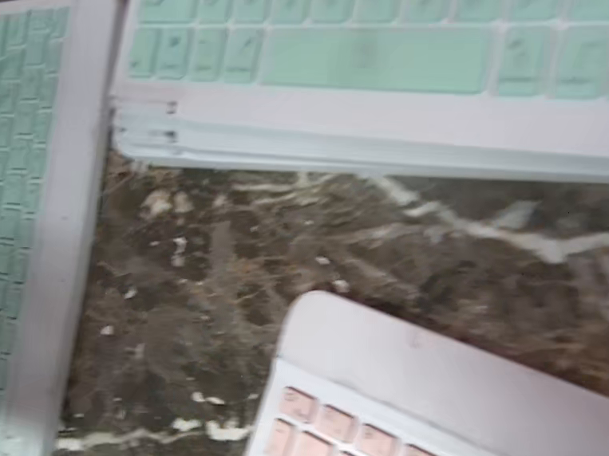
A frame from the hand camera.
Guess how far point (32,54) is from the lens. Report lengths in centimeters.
30.3 centimeters

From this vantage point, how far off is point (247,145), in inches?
8.3 inches

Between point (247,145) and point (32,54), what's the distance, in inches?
6.2 inches

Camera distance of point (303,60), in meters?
0.193 meters

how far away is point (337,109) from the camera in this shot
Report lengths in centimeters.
18.7 centimeters

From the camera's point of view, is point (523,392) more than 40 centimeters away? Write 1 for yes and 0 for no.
0

